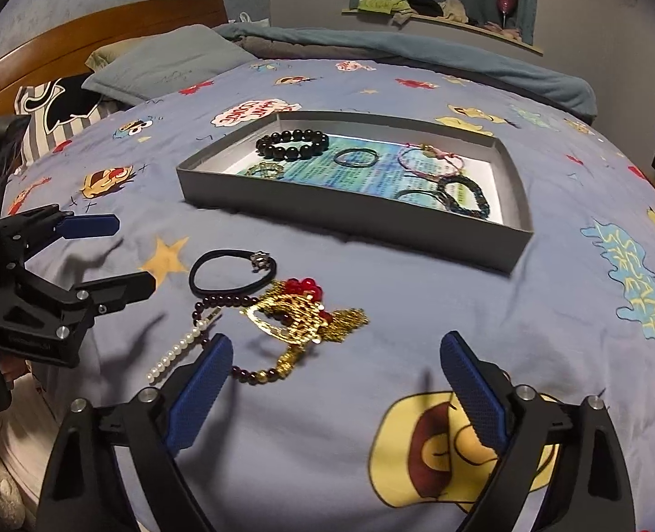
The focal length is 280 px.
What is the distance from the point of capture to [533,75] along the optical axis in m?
0.681

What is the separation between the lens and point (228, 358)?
10.7cm

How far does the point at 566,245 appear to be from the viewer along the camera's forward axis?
0.177 m

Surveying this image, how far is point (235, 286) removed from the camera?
0.548ft

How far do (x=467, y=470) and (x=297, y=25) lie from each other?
2.726 metres

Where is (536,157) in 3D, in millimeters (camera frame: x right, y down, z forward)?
(309, -160, 305)

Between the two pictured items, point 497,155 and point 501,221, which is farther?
point 497,155

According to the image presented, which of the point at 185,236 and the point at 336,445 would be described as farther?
the point at 185,236

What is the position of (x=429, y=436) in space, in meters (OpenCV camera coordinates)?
(0.046, 0.078, 0.104)

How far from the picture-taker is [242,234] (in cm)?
19.9

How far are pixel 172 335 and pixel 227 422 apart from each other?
0.220 feet

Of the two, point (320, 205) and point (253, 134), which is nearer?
point (320, 205)

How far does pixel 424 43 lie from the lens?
82.9cm

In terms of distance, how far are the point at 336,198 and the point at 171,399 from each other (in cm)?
14.7

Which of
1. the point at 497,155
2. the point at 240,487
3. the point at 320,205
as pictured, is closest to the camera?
the point at 240,487

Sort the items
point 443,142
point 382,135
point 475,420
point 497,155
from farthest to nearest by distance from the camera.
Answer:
point 382,135 > point 443,142 > point 497,155 > point 475,420

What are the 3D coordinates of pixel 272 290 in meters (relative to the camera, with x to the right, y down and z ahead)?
(-0.032, 0.014, 0.159)

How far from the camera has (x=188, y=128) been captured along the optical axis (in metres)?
0.410

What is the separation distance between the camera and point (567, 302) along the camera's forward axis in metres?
0.138

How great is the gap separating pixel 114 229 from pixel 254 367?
176mm

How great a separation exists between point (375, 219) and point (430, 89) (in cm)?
64.1

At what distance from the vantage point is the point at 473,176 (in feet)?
0.830

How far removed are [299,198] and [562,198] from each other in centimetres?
29.5
